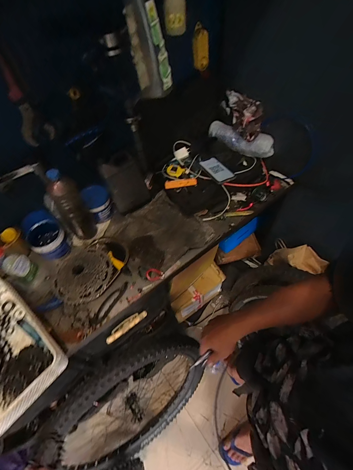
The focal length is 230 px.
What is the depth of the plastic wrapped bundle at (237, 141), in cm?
87.5
